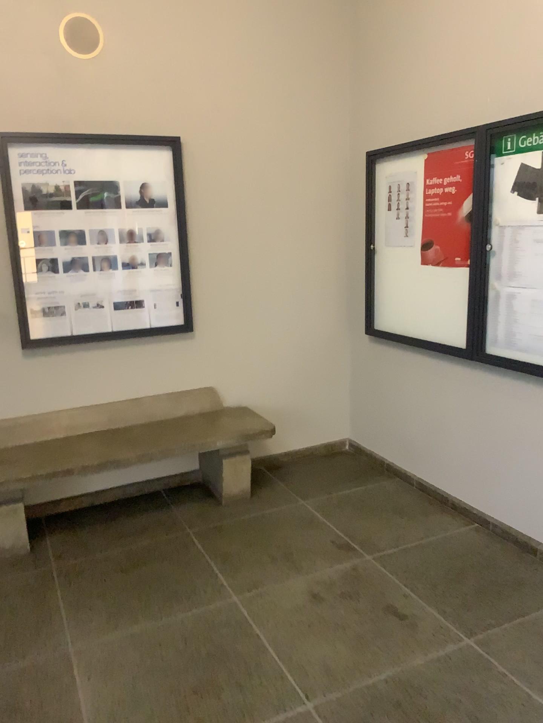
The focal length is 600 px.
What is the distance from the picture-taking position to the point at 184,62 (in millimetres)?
3420

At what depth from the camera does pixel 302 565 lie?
2842mm

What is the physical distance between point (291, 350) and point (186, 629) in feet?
6.68

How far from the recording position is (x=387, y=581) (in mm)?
2670

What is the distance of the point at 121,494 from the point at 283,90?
2646mm

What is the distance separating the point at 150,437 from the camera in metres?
3.37

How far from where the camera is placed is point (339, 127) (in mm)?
3898

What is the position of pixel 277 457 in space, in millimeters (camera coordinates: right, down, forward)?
(46, 708, 4102)

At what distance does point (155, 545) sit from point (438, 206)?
2.30 meters

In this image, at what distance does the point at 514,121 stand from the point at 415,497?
2.04 m

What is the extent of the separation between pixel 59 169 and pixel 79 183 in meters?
0.12

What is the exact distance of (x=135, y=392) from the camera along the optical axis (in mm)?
3646

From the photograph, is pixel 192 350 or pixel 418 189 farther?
pixel 192 350

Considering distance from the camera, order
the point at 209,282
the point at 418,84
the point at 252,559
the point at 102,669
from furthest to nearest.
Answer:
the point at 209,282, the point at 418,84, the point at 252,559, the point at 102,669

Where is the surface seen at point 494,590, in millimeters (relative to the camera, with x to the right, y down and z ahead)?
(959, 1012, 2576)

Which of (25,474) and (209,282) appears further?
(209,282)

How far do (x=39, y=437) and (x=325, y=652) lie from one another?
1.99m

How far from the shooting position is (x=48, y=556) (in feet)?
9.89

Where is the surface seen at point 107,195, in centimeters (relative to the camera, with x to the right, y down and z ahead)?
(-91, -89, 337)

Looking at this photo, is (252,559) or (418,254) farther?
(418,254)

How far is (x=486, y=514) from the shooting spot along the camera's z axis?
10.2ft

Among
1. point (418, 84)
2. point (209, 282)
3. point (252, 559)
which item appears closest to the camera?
point (252, 559)

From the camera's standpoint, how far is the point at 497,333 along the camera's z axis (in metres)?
2.95
